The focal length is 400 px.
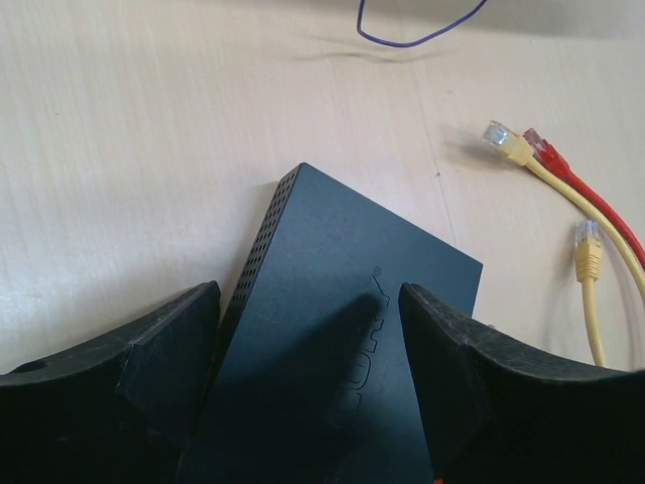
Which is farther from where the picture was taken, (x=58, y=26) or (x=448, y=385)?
(x=58, y=26)

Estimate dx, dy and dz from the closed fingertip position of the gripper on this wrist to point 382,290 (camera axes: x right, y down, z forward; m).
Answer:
(0.028, 0.001, 0.005)

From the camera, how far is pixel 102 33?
0.484 ft

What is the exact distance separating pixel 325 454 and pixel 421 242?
3.55 inches

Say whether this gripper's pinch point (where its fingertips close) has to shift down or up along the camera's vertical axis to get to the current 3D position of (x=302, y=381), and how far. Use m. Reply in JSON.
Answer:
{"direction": "down", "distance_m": 0.030}

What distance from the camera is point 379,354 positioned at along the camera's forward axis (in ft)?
0.49

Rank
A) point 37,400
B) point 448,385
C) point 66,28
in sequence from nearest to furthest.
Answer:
point 37,400 < point 448,385 < point 66,28

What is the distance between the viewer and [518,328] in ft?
0.73

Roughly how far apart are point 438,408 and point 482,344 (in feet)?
0.09

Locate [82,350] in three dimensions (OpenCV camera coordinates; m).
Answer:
(-0.053, 0.022, 0.085)

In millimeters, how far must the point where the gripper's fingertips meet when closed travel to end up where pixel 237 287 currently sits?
28

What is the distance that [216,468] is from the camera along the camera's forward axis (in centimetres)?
12.0

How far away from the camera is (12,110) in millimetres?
132

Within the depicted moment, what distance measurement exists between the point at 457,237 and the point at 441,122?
6.4cm

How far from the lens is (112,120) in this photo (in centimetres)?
14.5

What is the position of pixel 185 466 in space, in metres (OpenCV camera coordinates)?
(-0.041, 0.064, 0.115)

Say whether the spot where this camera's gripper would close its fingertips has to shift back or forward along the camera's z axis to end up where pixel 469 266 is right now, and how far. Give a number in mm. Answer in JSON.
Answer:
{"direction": "forward", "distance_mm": 28}

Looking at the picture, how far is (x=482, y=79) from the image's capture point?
0.24 m

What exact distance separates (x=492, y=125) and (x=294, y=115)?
106mm

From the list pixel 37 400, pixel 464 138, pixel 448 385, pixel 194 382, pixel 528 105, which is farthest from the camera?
pixel 528 105

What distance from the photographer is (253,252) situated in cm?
15.4

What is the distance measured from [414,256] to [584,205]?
166 millimetres

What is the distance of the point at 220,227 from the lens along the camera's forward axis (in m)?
0.16

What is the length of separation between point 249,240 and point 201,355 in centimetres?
5.1

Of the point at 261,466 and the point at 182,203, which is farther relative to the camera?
the point at 182,203

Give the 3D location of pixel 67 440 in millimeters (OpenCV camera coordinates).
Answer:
(-43, 32, 64)

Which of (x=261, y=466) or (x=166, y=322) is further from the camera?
(x=261, y=466)
